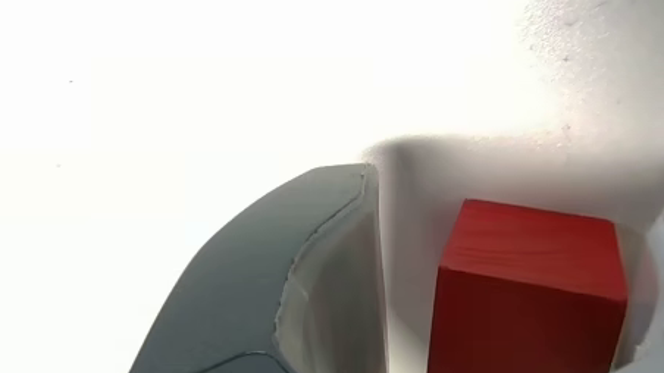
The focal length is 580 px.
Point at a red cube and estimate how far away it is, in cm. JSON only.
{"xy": [531, 294], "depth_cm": 12.0}
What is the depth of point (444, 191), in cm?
15.9
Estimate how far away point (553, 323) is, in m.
0.121
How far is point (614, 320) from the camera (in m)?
0.117
